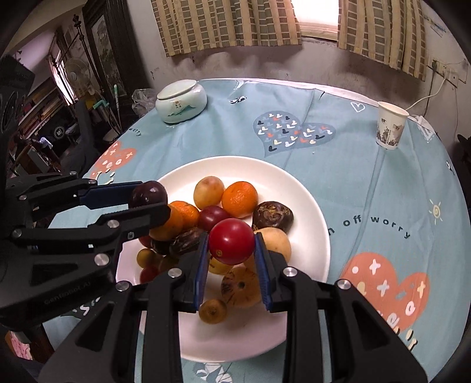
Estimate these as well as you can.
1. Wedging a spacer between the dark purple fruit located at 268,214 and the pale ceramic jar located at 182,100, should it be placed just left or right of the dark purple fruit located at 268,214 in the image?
left
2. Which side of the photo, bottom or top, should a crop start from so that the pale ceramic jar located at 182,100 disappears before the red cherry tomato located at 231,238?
top
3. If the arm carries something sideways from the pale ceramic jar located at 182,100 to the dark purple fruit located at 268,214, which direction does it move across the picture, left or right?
right
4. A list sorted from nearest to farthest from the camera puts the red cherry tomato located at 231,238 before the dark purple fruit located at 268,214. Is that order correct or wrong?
correct
